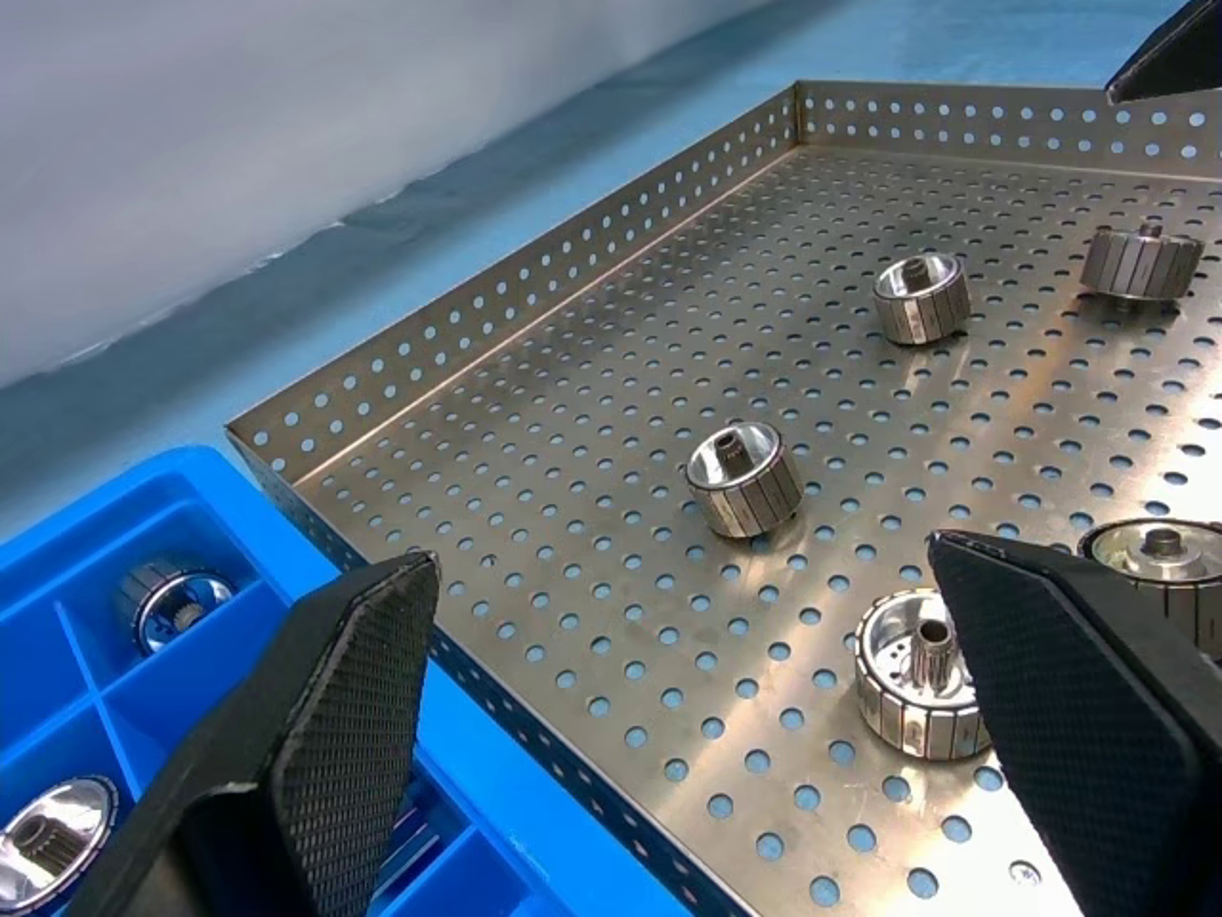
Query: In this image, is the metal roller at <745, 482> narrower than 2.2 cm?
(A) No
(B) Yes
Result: (A) No
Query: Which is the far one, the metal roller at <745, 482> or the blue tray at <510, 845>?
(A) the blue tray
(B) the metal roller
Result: (B) the metal roller
